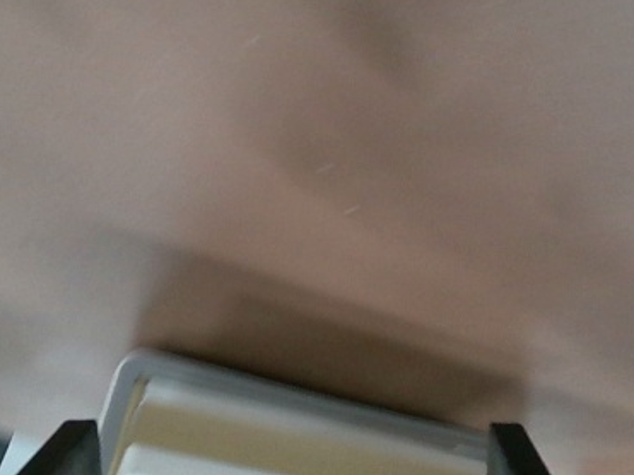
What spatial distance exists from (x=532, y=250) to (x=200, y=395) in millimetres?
248

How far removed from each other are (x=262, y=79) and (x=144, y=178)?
83 millimetres

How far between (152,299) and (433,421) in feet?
0.705

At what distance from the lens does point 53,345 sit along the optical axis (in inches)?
18.34

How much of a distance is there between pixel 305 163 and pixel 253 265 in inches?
3.44

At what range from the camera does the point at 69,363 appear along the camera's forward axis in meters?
0.491

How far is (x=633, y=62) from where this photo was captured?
0.168 meters

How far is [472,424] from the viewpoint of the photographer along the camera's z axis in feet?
1.475

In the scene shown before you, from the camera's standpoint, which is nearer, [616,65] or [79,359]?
[616,65]

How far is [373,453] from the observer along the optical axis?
1.465 feet

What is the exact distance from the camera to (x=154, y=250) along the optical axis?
12.26 inches

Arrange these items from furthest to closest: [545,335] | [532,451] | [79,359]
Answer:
[79,359] → [545,335] → [532,451]

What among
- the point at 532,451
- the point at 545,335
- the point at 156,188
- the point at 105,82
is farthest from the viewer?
the point at 545,335

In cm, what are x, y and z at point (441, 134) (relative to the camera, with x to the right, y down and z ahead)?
(3.9, -3.3, 20.6)

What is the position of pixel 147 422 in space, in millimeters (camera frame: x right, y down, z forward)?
(-104, 114, 417)

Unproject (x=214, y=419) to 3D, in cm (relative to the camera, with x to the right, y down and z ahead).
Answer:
(-6.5, 11.5, 42.8)

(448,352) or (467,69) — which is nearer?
(467,69)

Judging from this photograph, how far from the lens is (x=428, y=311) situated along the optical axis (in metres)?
0.315

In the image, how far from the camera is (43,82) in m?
0.221

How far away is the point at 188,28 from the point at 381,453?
1.115 feet

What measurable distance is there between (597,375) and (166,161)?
0.805ft

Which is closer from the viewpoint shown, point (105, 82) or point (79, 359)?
point (105, 82)

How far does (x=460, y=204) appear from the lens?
23.6 cm
